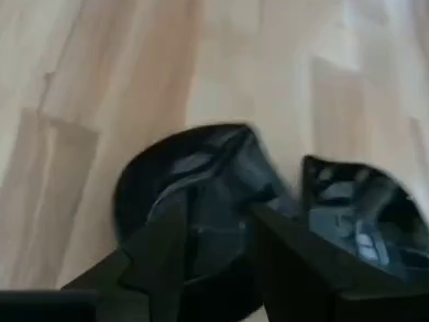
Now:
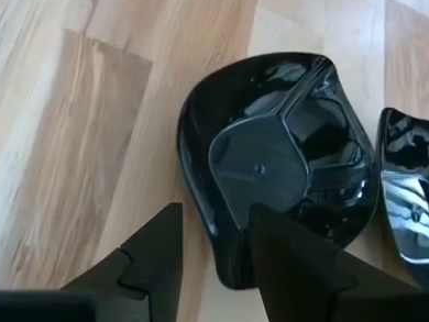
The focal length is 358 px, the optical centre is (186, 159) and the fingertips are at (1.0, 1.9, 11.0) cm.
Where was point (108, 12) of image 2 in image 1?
[60, 92]
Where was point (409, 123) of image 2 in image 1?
[327, 168]
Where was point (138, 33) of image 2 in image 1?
[87, 108]
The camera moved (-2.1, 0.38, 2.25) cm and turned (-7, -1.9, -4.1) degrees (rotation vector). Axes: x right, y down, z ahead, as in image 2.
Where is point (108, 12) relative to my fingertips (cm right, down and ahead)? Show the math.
Match in image 1: (60, 92)
Lens distortion: small
Corrected for the turn = (60, 92) rotated by (7, 1.9, 4.1) degrees = (76, 38)
Disparity in x = 76 - 108 = -32 px
Pixels from centre = 76 - 186 = -110 px
Depth = (focal length · move right - pixels from centre · move ahead) / disparity = (358 · (-2.1) - (-110) · 2.25) / (-32) = (-751.8 - (-247.5)) / (-32) = -504.3 / (-32) = 15.8 cm
Right of the camera = (x - centre x) · depth / focal length = (108 - 186) · 15.8 / 358 = -3.4 cm
Down from the camera = (y - centre y) · depth / focal length = (12 - 159) · 15.8 / 358 = -6.5 cm
Offset = (right, down, depth) - fingertips = (-3.4, -6.5, 15.8) - (1.0, 1.9, 11.0) = (-4.4, -8.4, 4.8) cm
If I closed now, would that point be between the fingertips? no
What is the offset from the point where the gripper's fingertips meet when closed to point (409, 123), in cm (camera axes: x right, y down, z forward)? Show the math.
Match in image 1: (327, 168)
Lens distortion: small
Corrected for the turn = (327, 168) rotated by (7, 1.9, 4.1) degrees = (342, 135)
Disparity in x = 342 - 409 = -67 px
Pixels from centre = 342 - 186 = 156 px
Depth = (focal length · move right - pixels from centre · move ahead) / disparity = (358 · (-2.1) - 156 · 2.25) / (-67) = (-751.8 - 351) / (-67) = -1102.8 / (-67) = 16.5 cm
Right of the camera ≈ 10.5 cm
Down from the camera ≈ -1.7 cm
Offset = (right, down, depth) - fingertips = (10.5, -1.7, 16.5) - (1.0, 1.9, 11.0) = (9.5, -3.6, 5.5) cm
If I closed now, would that point be between the fingertips? no
